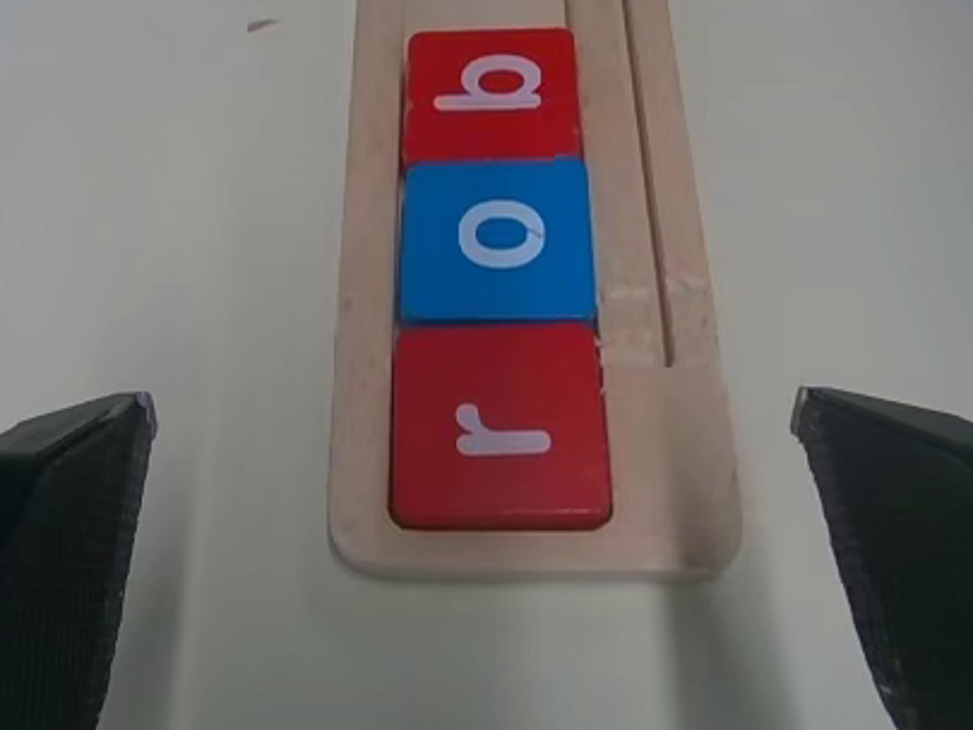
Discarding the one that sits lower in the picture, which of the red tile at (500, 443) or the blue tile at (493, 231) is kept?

the blue tile

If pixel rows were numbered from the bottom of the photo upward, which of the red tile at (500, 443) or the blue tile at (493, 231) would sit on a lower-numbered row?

the red tile

